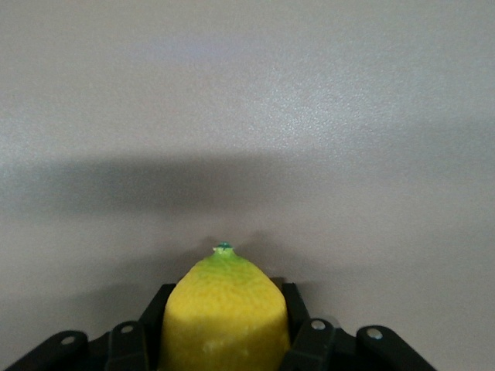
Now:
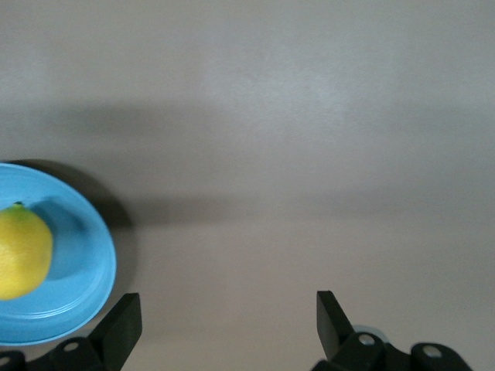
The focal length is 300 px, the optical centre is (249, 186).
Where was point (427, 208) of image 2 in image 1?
[419, 172]
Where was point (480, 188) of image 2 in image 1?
out of view
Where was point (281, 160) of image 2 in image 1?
[27, 82]
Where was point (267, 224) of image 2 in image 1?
[28, 235]
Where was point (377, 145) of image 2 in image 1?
[253, 24]
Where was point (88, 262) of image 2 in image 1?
out of view
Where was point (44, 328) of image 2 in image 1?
out of view
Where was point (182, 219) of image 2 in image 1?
out of view
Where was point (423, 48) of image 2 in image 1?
out of view
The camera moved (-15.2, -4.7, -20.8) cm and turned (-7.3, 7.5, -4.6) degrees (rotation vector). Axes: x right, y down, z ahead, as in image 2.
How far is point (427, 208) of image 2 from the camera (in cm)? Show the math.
Same point in image 1: (419, 172)
Lens distortion: small
Corrected for the turn = (419, 172) rotated by (7.3, -7.5, 4.6) degrees = (374, 147)
Shift in y = 147 - 208 = -61 px
Pixels from centre = 147 - 186 = -39 px
Depth = (focal length × move down - pixels from centre × move ahead) / shift = (300 × (-4.7) - (-39) × (-20.8)) / (-61) = (-1410 - 811.2) / (-61) = -2221.2 / (-61) = 36.4 cm
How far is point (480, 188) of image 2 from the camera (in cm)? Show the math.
Same point in image 1: out of view, so can't triangulate
Estimated depth ≈ 36.7 cm
